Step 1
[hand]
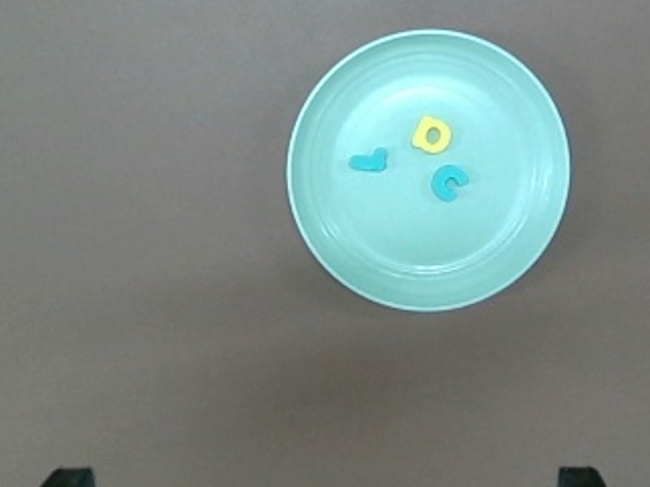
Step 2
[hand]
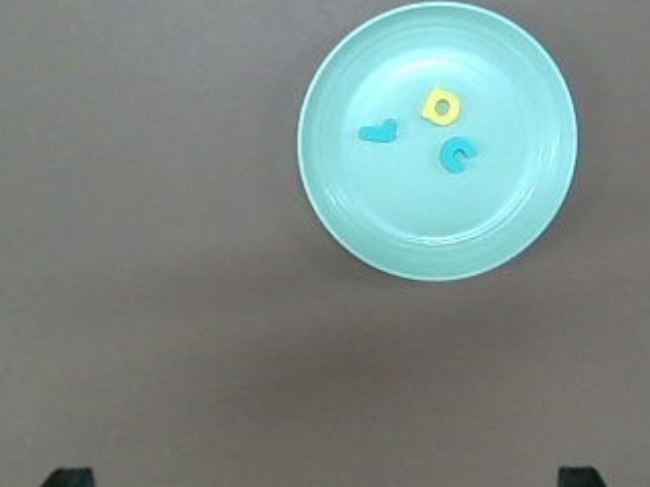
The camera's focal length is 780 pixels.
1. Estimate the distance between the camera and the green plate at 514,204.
~574 mm
